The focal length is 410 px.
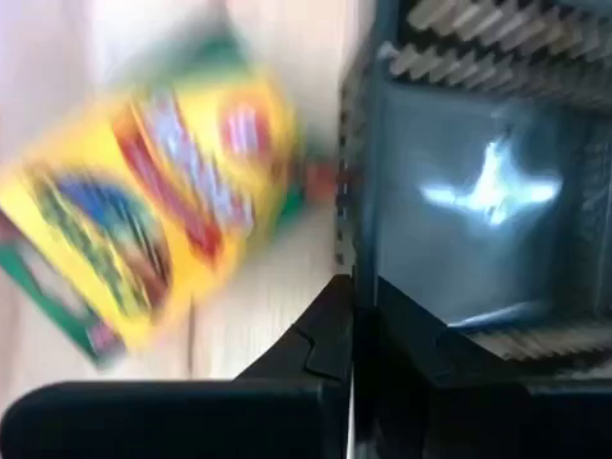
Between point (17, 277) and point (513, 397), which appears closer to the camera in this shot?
point (513, 397)

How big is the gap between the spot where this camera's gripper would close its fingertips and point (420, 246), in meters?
0.063

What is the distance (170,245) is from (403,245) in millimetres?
87

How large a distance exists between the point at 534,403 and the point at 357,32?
0.155m

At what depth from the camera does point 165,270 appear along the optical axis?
5.99 inches

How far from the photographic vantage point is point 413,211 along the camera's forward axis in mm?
161

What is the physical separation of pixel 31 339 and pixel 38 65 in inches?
3.98

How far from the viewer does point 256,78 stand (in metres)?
0.149

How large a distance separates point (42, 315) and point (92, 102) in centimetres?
8.2

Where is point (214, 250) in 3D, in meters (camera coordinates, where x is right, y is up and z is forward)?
(-0.033, -0.008, 0.152)

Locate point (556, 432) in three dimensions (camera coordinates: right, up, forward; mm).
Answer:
(22, -18, 35)

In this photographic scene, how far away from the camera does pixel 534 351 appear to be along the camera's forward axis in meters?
0.155

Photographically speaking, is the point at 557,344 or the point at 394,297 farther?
the point at 557,344

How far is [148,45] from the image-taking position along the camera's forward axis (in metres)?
0.156

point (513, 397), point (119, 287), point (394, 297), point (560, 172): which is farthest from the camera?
point (560, 172)

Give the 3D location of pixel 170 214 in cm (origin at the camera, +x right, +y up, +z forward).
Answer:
(-4.8, 0.5, 15.0)

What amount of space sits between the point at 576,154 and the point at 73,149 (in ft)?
0.655

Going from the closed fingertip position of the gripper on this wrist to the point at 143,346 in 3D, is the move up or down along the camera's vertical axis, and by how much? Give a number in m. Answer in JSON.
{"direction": "down", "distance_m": 0.025}

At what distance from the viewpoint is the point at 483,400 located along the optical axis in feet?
0.148

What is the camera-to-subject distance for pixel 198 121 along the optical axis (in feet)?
0.488

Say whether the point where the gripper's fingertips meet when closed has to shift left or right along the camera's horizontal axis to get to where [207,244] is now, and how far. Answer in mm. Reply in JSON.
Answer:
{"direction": "left", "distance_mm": 51}

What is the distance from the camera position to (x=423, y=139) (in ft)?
0.523

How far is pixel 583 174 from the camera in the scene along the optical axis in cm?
17.5

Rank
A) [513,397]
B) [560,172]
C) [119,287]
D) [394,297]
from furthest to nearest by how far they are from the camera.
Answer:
[560,172], [119,287], [394,297], [513,397]

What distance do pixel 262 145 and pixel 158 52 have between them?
2.08 inches

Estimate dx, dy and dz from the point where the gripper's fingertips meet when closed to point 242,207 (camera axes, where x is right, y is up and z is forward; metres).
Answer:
(-0.038, 0.026, 0.043)

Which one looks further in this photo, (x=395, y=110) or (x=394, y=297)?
(x=395, y=110)
